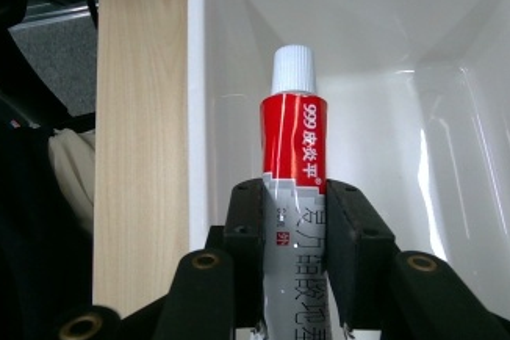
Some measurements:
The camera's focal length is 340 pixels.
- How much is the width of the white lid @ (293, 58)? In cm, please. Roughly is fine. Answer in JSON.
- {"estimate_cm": 1}
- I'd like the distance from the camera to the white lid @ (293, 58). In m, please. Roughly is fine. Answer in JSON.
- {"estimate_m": 0.09}
